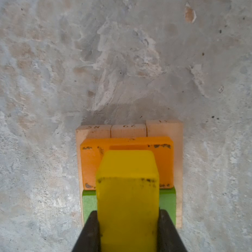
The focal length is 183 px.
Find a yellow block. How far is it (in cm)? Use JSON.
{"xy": [128, 189], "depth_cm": 8.2}
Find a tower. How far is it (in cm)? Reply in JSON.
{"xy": [163, 130], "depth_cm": 12.5}
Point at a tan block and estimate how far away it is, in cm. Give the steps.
Pixel: (128, 130)
Edge pixels: (110, 132), (146, 130)
Size in the image = sqrt((146 - 110)^2 + (132 - 130)^2) = 36 px
Physical size: about 2.5 cm
Distance from the camera = focal length * physical size / size in the image = 183 * 2.5 / 36 = 12.7 cm
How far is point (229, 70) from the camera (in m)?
0.132
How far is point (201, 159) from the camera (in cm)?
14.3
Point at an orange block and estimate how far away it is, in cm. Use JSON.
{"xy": [91, 164], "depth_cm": 11.4}
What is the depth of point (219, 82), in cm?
13.4
